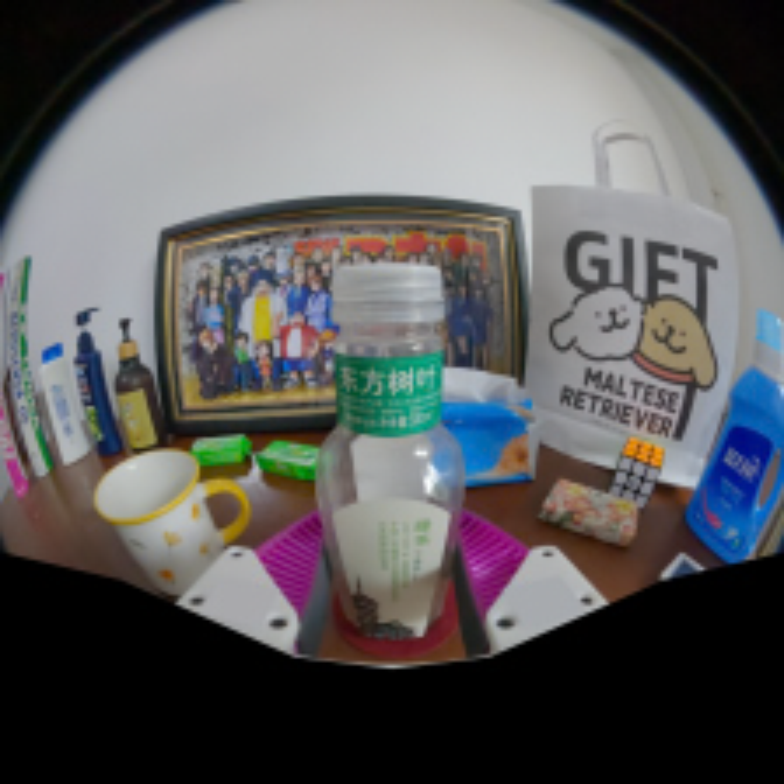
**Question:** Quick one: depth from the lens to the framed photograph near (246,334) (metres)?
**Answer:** 0.405m

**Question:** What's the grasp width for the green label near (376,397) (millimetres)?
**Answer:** 34mm

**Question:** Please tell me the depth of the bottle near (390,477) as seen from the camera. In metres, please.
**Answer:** 0.094m

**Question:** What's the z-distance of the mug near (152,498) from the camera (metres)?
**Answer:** 0.182m

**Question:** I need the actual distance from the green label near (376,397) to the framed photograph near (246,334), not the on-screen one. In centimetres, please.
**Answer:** 38.4cm

